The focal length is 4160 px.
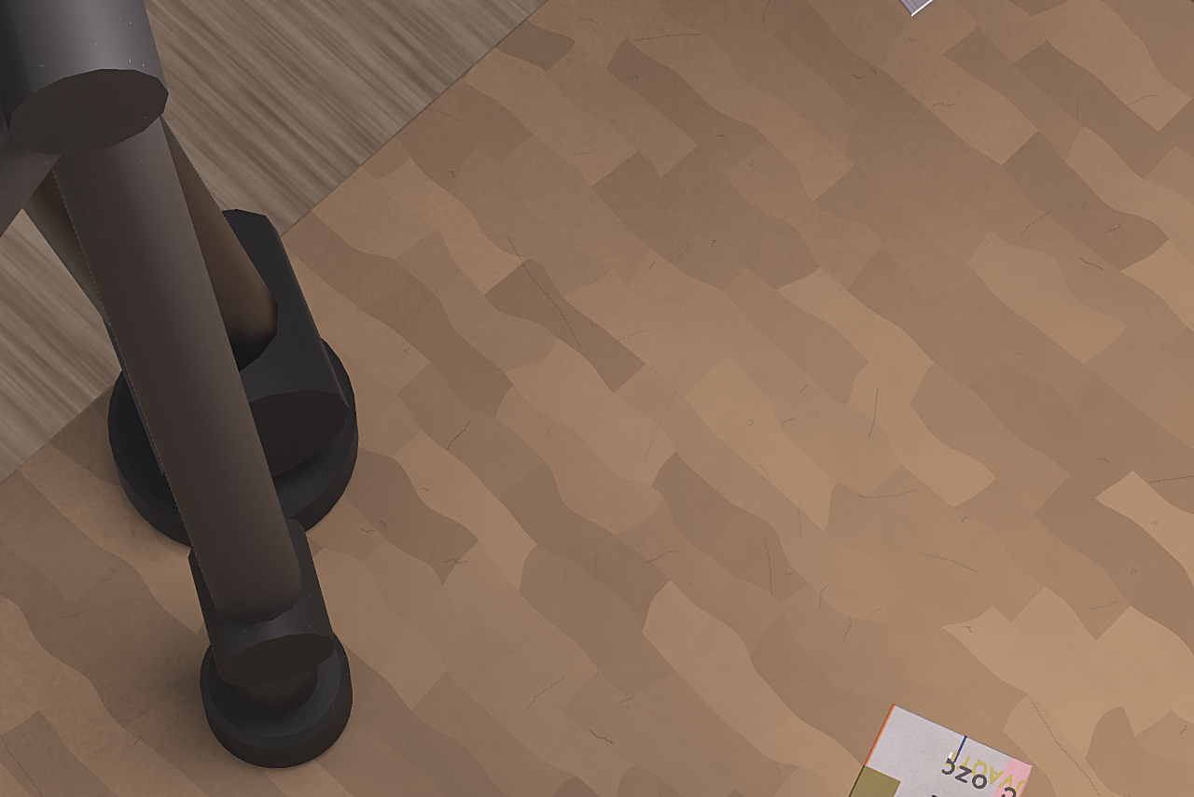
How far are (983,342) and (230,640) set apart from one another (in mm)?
429

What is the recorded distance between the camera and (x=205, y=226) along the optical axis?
1732mm

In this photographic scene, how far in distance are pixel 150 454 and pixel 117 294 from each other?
1.533 feet

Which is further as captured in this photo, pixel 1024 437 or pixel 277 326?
pixel 1024 437

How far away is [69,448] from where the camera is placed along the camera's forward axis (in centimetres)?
198.0

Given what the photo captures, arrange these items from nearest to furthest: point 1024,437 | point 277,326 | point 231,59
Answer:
point 277,326
point 1024,437
point 231,59

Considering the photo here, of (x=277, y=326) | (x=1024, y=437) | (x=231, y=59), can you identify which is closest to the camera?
(x=277, y=326)

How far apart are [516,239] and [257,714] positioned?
0.285 metres

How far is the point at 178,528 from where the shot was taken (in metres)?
1.939

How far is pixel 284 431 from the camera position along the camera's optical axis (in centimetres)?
187.0

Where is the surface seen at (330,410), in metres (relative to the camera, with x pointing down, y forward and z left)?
(0.005, 1.869, 0.120)

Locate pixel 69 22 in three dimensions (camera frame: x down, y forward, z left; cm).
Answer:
(-11.9, 131.6, 16.7)

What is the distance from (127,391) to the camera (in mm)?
1954

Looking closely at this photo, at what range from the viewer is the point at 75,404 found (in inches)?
107.44

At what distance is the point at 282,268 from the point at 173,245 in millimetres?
422

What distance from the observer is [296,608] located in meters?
1.789

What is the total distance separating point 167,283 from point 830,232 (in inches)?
24.31

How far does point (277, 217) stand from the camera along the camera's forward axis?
9.143 feet

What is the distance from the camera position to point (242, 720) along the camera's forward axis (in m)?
1.887

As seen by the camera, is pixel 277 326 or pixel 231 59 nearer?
pixel 277 326

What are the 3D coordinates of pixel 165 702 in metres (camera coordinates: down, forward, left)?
(0.141, 1.927, 0.200)

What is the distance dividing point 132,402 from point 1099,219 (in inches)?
18.86
